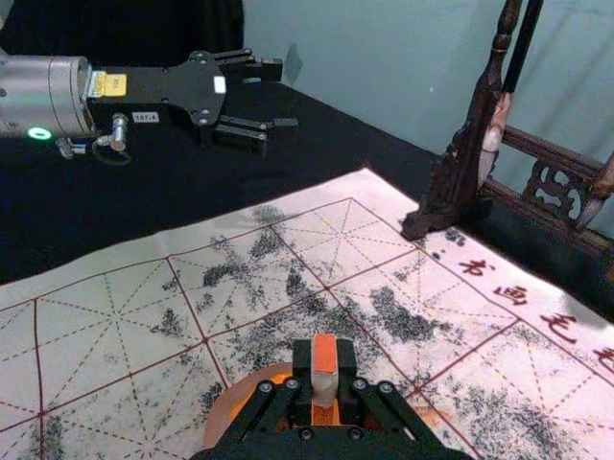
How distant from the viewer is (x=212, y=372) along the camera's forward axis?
0.780 feet

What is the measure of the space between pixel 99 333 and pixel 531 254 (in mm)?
349

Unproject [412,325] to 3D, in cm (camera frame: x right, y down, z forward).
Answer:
(7.6, 6.7, 26.7)

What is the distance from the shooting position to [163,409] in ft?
0.716

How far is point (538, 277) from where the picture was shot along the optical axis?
30.2 centimetres

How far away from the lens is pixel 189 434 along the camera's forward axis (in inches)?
8.15

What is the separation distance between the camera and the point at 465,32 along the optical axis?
16.11 inches

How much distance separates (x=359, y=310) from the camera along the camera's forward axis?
279 mm

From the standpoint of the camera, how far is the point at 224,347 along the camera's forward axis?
0.251 meters

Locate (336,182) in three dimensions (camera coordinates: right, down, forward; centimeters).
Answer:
(3.6, -5.4, 43.0)

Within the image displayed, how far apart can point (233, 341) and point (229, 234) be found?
0.123m

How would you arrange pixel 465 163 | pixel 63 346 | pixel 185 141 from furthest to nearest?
pixel 185 141
pixel 465 163
pixel 63 346

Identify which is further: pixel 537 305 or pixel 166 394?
pixel 537 305

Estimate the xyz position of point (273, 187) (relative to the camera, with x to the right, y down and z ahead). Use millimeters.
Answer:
(-34, -48, 422)

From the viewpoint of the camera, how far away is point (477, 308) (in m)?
0.279

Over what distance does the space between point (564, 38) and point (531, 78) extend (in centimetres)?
4.0

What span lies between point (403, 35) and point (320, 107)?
191mm

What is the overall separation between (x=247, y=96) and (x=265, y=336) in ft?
1.762

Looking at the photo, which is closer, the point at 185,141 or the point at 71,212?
the point at 71,212

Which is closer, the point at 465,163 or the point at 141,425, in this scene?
the point at 141,425

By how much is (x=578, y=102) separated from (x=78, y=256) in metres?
0.465

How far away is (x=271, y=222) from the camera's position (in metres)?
0.367

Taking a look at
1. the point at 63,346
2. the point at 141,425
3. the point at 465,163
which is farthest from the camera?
the point at 465,163
